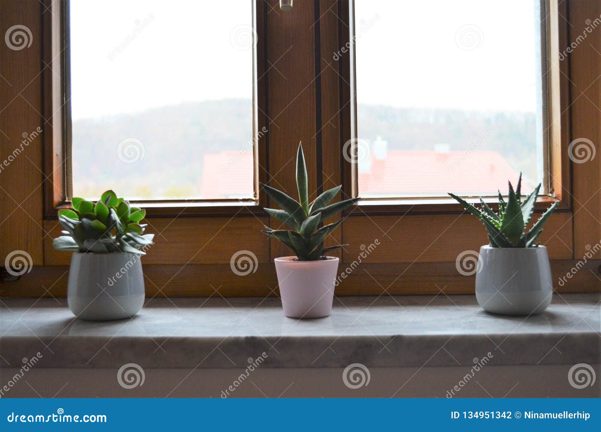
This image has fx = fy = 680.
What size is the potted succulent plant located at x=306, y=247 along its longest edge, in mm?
About 214 mm.

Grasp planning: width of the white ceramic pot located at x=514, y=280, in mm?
About 93 mm.

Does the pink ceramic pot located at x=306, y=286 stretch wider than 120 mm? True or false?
False.

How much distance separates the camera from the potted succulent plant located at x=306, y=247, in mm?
About 844 mm.

